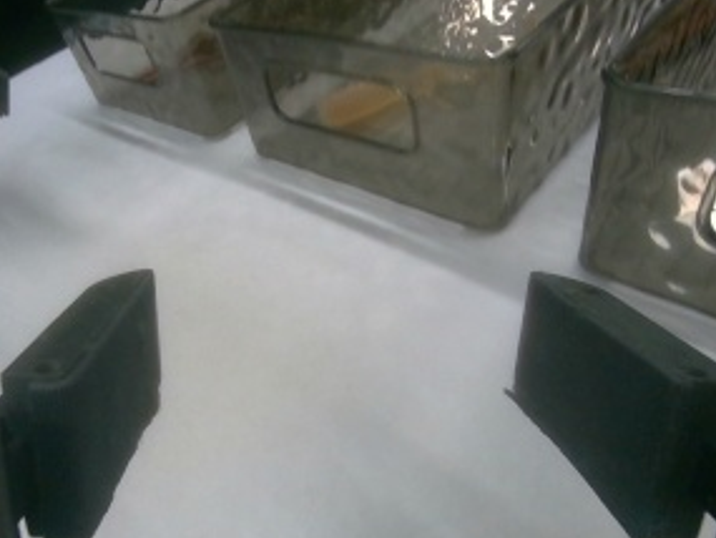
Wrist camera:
How far is the surface at (481, 18) from where the picture was taken in cm? Just the number.
=> 37.8
How far is the surface at (189, 363) from where the picture was taken in cm? Just the number.
=> 20.9
How far is the surface at (267, 511) from where the picture was taken in cm? Just the number.
=> 16.5
How far is the surface at (312, 74) from where the picture was taken in cm? Just the number.
=> 24.9
How far is the surface at (242, 390) from where the picture was taken in cm? Just the number.
=> 19.7
How far is the surface at (295, 41) from where the picture was taken in cm? Just the number.
=> 22.6
depth from camera for the surface at (646, 227)
(in cm) Just the number.
=> 18.3
Report the point-to-point distance between the surface at (189, 363) and the surface at (312, 74). (in cm) Just the number.
=> 14.0
